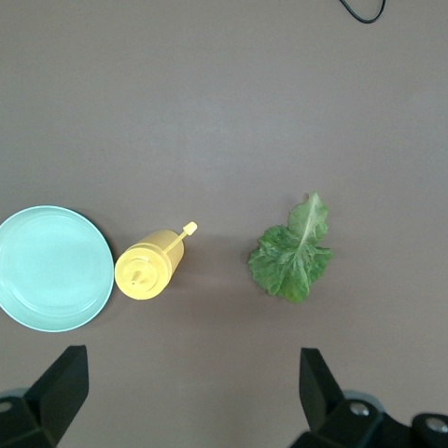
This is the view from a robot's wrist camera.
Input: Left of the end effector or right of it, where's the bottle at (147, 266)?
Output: I'm going with left.
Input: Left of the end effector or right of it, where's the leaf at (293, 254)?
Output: I'm going with right.
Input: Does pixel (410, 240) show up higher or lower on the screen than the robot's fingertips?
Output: In the picture, pixel (410, 240) appears higher than the robot's fingertips.
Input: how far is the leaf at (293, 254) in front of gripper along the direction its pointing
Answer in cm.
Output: Around 39.2 cm to go.
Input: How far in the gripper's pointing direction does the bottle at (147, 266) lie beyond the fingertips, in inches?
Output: 9.3 in in the pointing direction.
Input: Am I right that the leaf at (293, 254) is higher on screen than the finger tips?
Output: Yes.
